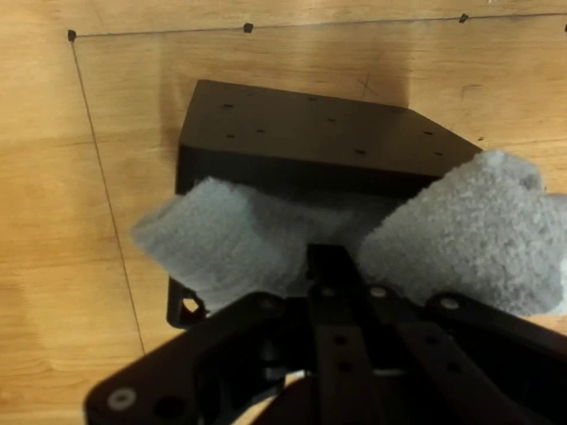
How far does the towel @ [472, 236] lie from the point of view of this shot (centimetres)? Just the number.
=> 13
how far away is the point at [269, 363] from the camera in this shot
I need it in centimetres. Just the number.
=> 12
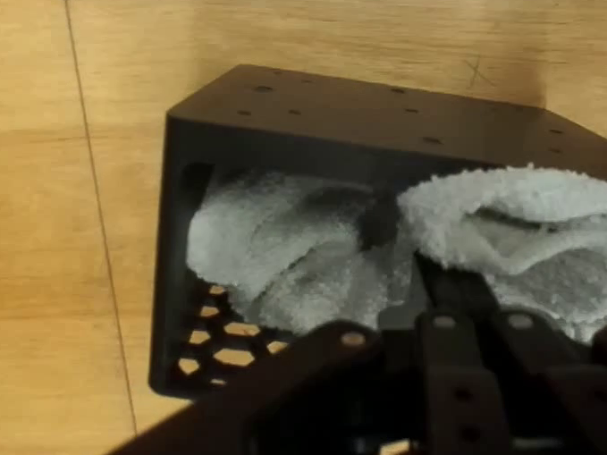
How far does the point at [42, 266] lie from the point of view of this shot (centimetres)? Just the number.
=> 32
how far away is the point at [326, 93] from the camera in this shot
I need it in centimetres. Just the number.
=> 23
